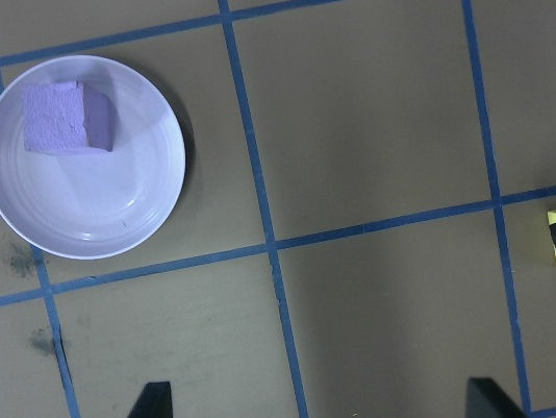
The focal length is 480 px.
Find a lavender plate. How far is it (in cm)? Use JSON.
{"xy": [98, 222], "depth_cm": 49.5}
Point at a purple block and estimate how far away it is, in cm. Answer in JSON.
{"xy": [67, 118], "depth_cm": 42.7}
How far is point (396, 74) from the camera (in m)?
0.492
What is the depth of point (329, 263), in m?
0.506
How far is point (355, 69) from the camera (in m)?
0.491
